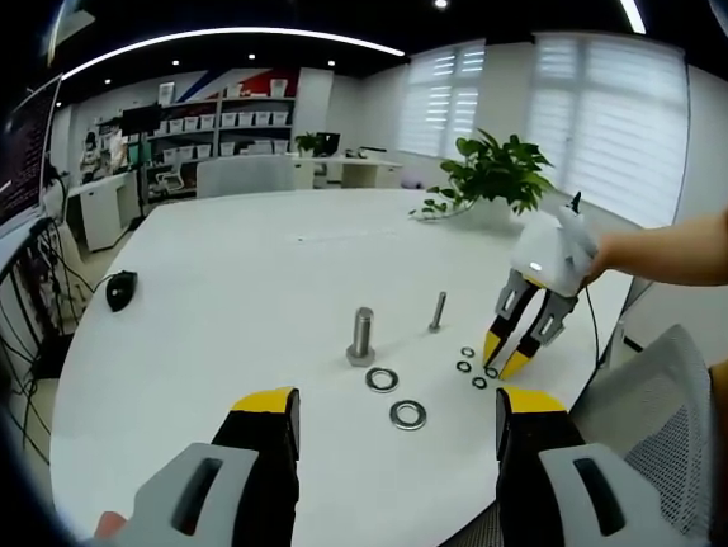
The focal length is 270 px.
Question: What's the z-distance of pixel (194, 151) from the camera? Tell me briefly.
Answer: 3119 millimetres, roughly.

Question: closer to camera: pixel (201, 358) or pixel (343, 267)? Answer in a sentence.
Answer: It's pixel (201, 358).

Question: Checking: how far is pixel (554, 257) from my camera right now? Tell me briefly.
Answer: Roughly 184 millimetres from the viewpoint.

